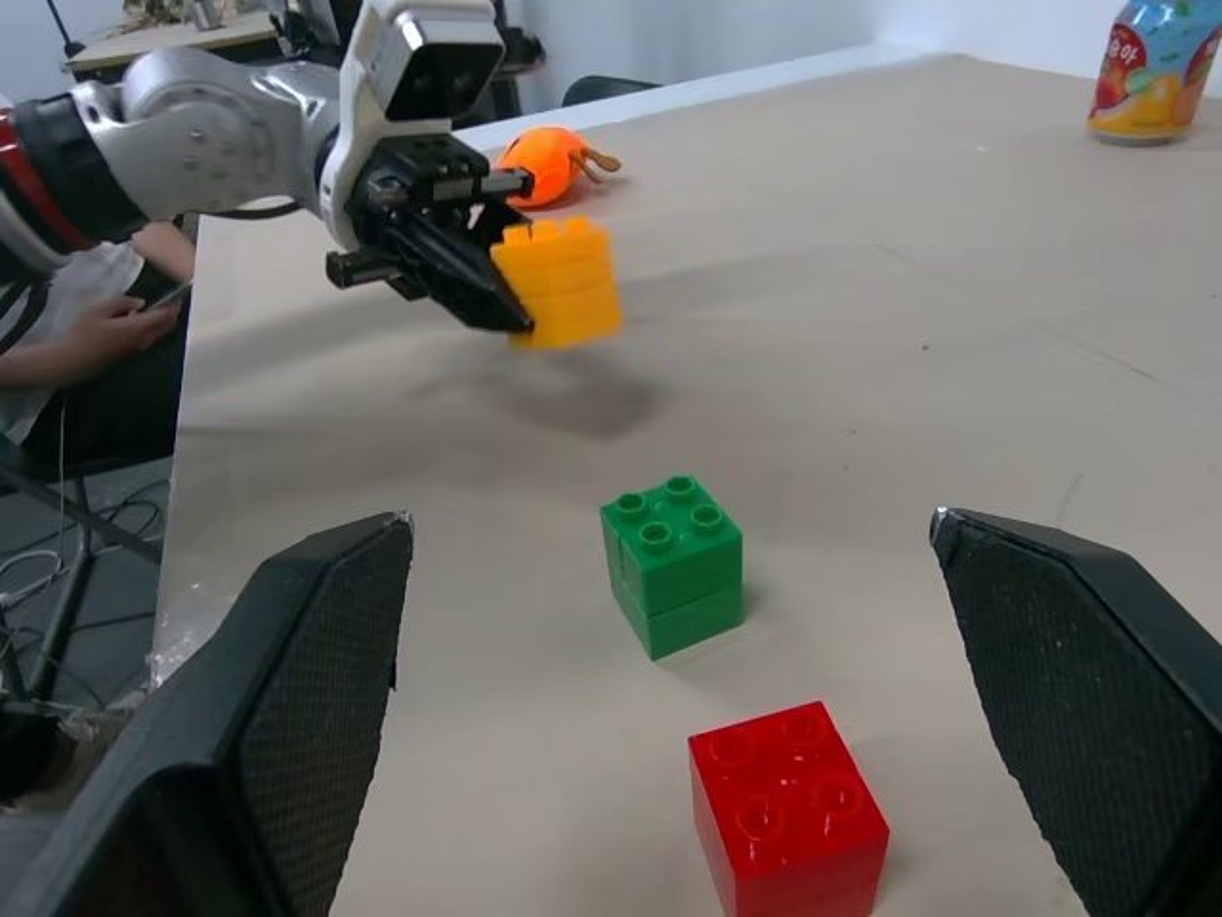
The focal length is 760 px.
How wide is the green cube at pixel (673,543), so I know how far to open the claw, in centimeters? 3.8 centimeters
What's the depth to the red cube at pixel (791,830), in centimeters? 13.5 centimeters
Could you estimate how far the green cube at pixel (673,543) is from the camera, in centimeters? 20.0 centimeters
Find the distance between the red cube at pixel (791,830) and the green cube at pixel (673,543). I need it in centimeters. 8.0 centimeters
